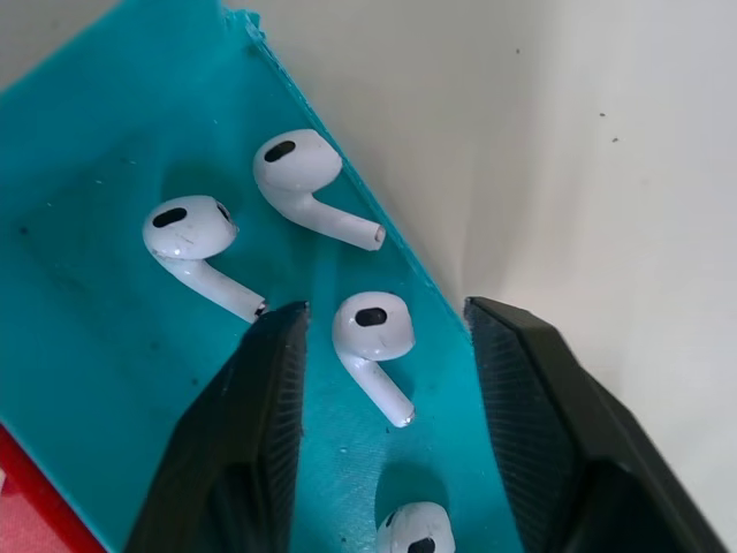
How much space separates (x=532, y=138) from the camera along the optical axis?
4.95 inches

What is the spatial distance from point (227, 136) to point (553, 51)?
0.091 meters

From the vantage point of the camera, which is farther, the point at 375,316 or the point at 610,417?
the point at 375,316

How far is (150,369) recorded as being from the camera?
117 millimetres

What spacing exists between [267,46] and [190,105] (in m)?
0.025

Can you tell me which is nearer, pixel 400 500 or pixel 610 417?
pixel 610 417

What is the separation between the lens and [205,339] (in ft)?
0.387

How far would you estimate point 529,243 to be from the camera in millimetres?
125

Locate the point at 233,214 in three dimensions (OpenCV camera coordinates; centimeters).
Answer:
(-3.2, -1.5, 11.6)

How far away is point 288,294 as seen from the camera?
0.117 meters

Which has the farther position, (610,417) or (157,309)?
(157,309)

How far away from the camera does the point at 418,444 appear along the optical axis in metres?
0.122

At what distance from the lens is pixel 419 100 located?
0.402 ft

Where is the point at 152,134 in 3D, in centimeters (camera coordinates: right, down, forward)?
(-5.3, -3.6, 11.5)

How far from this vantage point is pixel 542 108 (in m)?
0.126

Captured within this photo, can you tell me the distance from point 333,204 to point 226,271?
3.2 cm

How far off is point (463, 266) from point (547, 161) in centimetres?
3.8

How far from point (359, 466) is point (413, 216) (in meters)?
0.069

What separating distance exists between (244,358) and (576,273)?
9.5cm

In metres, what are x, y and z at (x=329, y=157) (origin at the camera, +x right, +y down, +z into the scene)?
(-0.007, -0.026, 0.101)

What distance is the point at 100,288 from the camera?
11.6 cm
